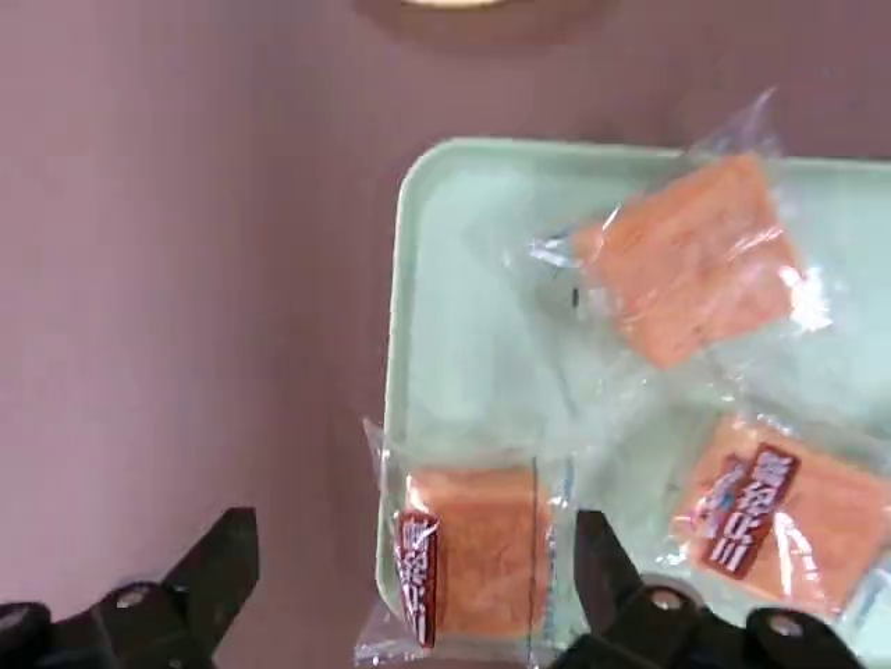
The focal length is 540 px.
Question: To center the gripper on the tray at <465, 358>, go left or right?
Answer: right

Question: Suppose you drive the end effector forward by 20 cm. Would you still come up short of the tray at <465, 358>? Reply YES or NO.
Answer: NO

Question: In the wrist camera, up or down from the end effector centerline, how far is the tray at <465, 358> in centimetres?
Answer: 2.5 cm up

